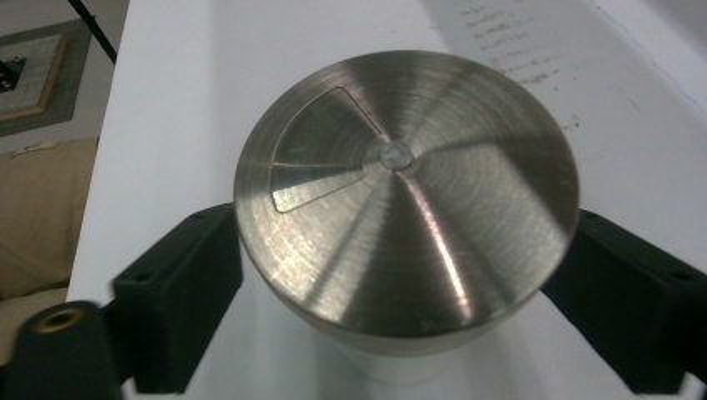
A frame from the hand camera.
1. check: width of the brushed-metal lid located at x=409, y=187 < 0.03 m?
No.
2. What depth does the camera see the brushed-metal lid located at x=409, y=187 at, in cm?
7.4 cm.
